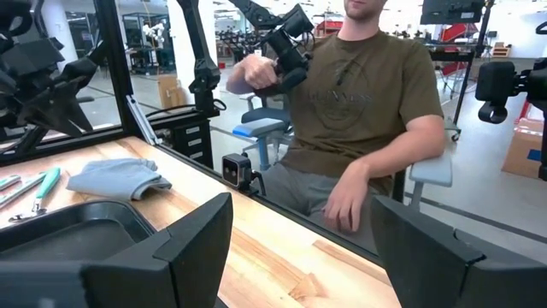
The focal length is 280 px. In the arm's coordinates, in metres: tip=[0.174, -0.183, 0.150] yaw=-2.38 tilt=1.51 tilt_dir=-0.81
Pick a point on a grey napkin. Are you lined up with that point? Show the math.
Grey napkin: pixel (118, 179)
Where the gripper would land, going straight down: below the picture
Error right in the picture ≈ -0.265 m
Error up in the picture ≈ 0.298 m
Picture right, in the arm's axes = (cos(yaw), sin(yaw)) = (cos(-2.38), sin(-2.38)) = (-0.724, -0.690)
Picture up, in the arm's axes = (-sin(yaw), cos(yaw)) = (0.690, -0.724)
Move = error right × picture right + error up × picture up = -0.265 × (-0.724, -0.690) + 0.298 × (0.690, -0.724) = (0.397, -0.033) m
Target = tip + move = (0.174, -0.183) + (0.397, -0.033) = (0.571, -0.216) m
Distance to move = √(0.397² + (-0.033)²) = 0.398 m
Lined up (within 0.02 m)? 0.398 ≥ 0.02, so no
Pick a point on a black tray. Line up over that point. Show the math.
Black tray: pixel (86, 231)
Where the gripper would land, going straight down: below the picture
Error right in the picture ≈ -0.264 m
Error up in the picture ≈ 0.203 m
Picture right, in the arm's axes = (cos(yaw), sin(yaw)) = (cos(-2.38), sin(-2.38)) = (-0.724, -0.690)
Picture up, in the arm's axes = (-sin(yaw), cos(yaw)) = (0.690, -0.724)
Move = error right × picture right + error up × picture up = -0.264 × (-0.724, -0.690) + 0.203 × (0.690, -0.724) = (0.331, 0.035) m
Target = tip + move = (0.174, -0.183) + (0.331, 0.035) = (0.505, -0.148) m
Distance to move = √(0.331² + 0.035²) = 0.333 m
Lined up before the move (within 0.02 m)? 0.333 ≥ 0.02, so no
